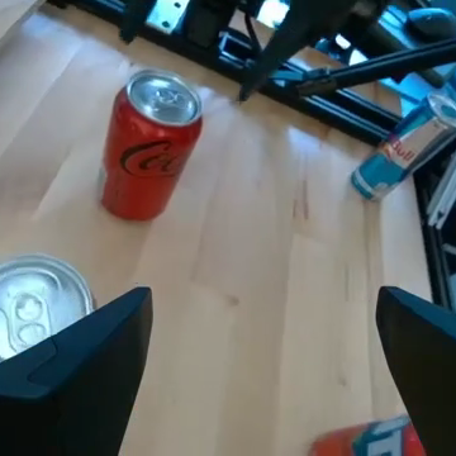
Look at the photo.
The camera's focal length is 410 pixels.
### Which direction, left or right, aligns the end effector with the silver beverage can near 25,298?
left

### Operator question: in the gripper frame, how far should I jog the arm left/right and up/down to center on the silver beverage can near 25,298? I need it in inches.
3.9 inches to the left; 1.4 inches down

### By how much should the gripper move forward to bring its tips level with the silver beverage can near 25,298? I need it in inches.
2.5 inches

